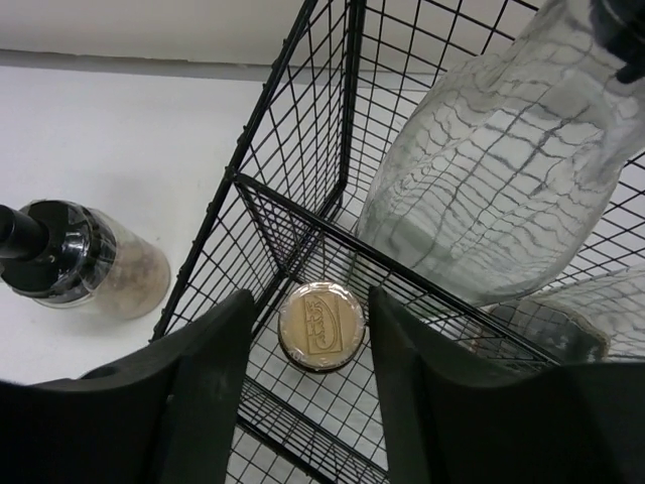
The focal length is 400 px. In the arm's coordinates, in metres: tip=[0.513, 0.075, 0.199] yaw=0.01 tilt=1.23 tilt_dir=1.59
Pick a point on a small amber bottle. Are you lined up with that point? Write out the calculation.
Small amber bottle: pixel (321, 325)
Spot straight below the gripper: (310, 296)
Error right in the image ≈ 0.005 m
Error up in the image ≈ -0.014 m
Image right, in the arm's axes = (cos(yaw), sin(yaw)) = (cos(0.01), sin(0.01)) = (1.000, 0.010)
Image up, in the arm's axes = (-sin(yaw), cos(yaw)) = (-0.010, 1.000)
Move = error right × image right + error up × image up = 0.005 × (1.000, 0.010) + (-0.014) × (-0.010, 1.000) = (0.005, -0.014) m
Target = tip + move = (0.513, 0.075) + (0.005, -0.014) = (0.518, 0.061) m
Distance to move = √(0.005² + (-0.014)²) = 0.015 m
Lined up (within 0.02 m)? 0.015 < 0.02, so yes
